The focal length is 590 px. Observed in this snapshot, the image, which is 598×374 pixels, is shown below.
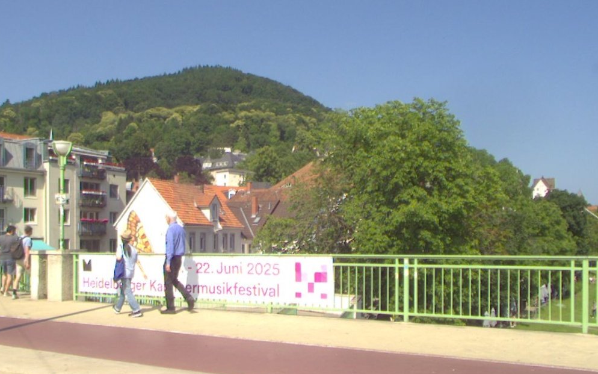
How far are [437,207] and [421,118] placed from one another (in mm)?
4551

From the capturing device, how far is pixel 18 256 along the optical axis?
42.8 ft

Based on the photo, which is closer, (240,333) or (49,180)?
(240,333)

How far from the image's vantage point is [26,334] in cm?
814

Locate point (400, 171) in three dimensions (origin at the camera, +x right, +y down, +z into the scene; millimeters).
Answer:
(4775, -629, 29233)

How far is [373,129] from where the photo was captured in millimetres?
31716

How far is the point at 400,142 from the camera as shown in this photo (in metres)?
29.1

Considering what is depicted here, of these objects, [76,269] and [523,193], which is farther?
[523,193]

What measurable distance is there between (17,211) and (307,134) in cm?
2983

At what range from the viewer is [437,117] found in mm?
30803

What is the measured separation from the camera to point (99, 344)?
7.41m

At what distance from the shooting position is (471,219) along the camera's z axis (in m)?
33.9

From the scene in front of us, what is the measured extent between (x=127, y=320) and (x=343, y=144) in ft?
87.5

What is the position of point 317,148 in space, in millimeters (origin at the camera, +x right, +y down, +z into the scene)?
(1053, -2136, 35748)

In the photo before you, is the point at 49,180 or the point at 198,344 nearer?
the point at 198,344

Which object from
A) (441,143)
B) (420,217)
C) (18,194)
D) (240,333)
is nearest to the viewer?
(240,333)

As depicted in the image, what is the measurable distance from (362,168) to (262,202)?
38.9 meters

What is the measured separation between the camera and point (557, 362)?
22.3 feet

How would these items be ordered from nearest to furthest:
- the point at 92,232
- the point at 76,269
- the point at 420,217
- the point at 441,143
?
the point at 76,269 < the point at 420,217 < the point at 441,143 < the point at 92,232

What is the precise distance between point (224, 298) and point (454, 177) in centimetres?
2386

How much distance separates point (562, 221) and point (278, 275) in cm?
7968

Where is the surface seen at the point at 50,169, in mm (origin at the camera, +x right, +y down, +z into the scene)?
(-23086, -1655, 52859)

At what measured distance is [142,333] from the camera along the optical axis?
829 cm
